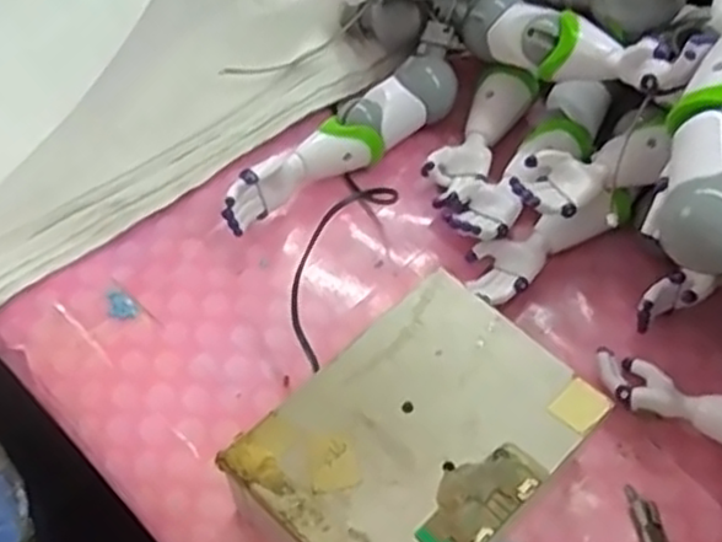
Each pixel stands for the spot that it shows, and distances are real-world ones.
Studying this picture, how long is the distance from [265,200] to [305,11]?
0.413ft

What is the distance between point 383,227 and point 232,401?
0.401ft

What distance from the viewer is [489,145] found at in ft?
1.492

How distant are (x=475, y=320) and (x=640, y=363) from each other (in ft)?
0.314

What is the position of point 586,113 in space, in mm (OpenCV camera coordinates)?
(121, -84, 453)

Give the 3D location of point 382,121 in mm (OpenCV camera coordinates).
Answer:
(11, -79, 442)

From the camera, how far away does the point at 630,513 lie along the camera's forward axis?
35.0 cm

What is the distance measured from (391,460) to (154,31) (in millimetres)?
246

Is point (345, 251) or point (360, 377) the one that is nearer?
point (360, 377)

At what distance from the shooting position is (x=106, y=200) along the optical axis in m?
0.433

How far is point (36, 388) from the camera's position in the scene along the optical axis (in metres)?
0.387

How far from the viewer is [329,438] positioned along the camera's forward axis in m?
0.311

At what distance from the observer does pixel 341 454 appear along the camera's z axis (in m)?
0.308

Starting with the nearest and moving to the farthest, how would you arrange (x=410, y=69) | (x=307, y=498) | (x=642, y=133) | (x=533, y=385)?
(x=307, y=498), (x=533, y=385), (x=642, y=133), (x=410, y=69)

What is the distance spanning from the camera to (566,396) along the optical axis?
0.326 m

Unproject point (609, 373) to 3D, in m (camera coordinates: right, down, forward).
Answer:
(0.111, 0.045, 0.370)

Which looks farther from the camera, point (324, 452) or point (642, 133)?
point (642, 133)

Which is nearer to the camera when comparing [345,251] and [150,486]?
[150,486]

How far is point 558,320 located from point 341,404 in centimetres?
13.8

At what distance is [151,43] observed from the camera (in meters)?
0.422

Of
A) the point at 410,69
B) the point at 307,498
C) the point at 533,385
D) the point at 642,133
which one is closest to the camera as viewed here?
the point at 307,498

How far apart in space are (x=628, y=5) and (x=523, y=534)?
0.799 ft

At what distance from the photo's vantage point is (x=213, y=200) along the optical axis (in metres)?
0.442
